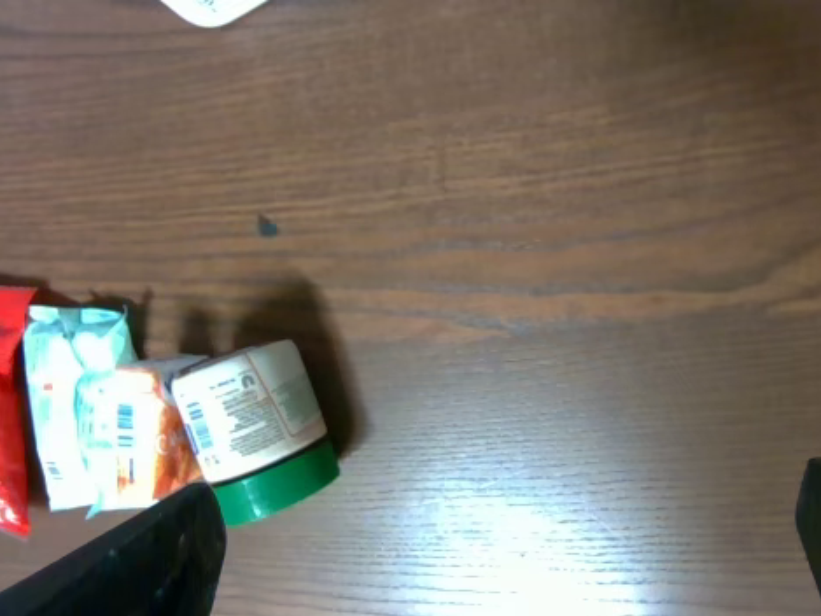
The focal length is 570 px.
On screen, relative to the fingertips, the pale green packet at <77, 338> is higher.
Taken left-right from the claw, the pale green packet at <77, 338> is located 10.0 in left.
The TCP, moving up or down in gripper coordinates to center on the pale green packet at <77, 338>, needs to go 3.3 in down.
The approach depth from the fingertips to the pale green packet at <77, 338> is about 9.0 in.
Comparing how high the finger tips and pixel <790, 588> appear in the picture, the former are higher.
